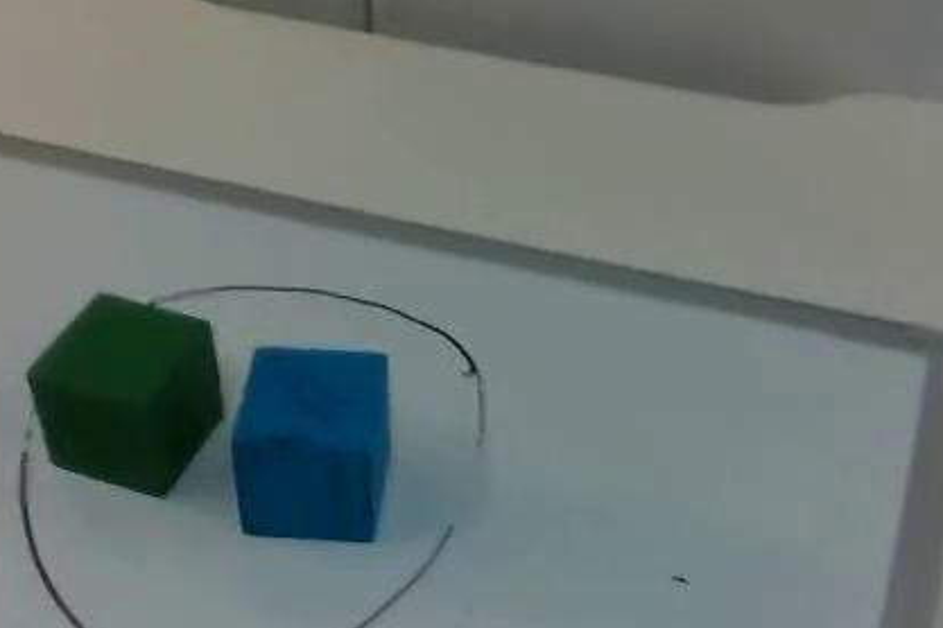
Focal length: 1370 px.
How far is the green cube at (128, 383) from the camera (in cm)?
50.7
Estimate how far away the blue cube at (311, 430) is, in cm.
49.0
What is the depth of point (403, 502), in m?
0.513
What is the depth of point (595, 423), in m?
0.542
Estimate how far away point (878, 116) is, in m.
0.705
